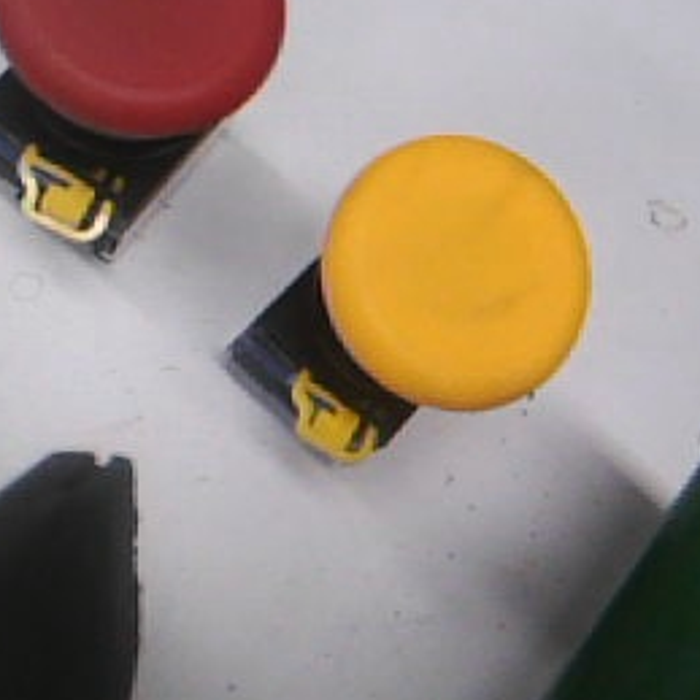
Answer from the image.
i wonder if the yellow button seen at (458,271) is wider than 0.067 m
No.
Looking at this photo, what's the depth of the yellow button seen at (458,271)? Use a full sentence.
The camera sees the yellow button seen at (458,271) at a depth of 180 mm.
